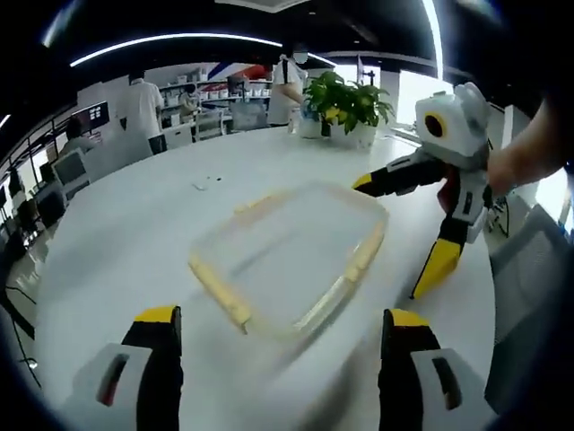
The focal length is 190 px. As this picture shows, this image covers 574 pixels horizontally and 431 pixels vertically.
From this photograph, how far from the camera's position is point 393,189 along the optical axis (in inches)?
7.85

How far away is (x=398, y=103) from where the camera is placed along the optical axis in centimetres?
368.9

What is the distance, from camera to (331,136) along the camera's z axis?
77.6 centimetres

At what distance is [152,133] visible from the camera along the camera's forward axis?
1844 mm

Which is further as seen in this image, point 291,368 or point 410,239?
point 410,239

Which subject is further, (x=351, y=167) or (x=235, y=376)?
(x=351, y=167)

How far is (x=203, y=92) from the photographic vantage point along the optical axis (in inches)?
157.45

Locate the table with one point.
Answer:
(108, 251)

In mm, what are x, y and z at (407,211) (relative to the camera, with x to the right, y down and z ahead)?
(243, -21, 319)

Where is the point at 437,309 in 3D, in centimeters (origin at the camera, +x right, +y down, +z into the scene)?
(17.5, 9.9, 14.7)

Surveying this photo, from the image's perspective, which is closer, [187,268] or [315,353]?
[315,353]

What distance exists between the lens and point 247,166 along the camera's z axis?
0.498 m

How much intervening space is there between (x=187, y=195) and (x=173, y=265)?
202 mm

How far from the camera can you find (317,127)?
0.827 meters

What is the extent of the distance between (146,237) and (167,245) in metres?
0.056

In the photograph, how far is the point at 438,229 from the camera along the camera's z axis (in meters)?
0.271

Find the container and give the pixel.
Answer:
(291, 256)

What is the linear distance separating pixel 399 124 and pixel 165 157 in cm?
544.5

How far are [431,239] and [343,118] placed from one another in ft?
1.799
